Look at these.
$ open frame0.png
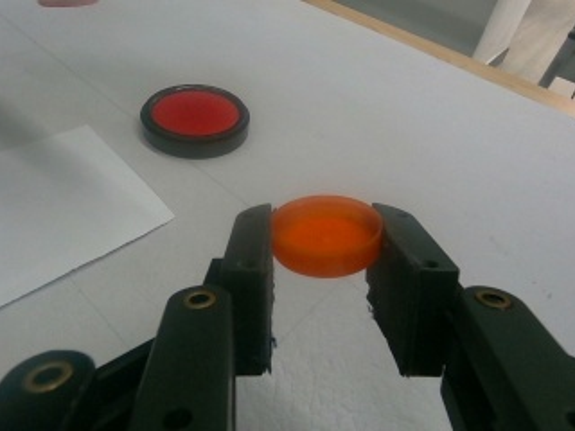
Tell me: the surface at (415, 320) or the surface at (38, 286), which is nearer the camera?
The surface at (415, 320).
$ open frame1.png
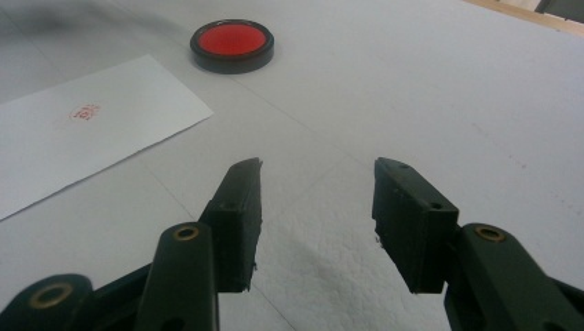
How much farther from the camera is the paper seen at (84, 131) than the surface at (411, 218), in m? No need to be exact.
Roughly 0.11m.
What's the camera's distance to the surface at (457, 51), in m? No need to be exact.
Roughly 0.27m.
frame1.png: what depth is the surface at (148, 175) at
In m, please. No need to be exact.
Roughly 0.17m.
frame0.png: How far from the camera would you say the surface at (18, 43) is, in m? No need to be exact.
Roughly 0.31m.
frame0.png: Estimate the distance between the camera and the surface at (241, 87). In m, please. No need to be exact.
Roughly 0.31m.
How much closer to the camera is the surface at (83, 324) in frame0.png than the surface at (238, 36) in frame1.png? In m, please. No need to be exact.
0.09m.
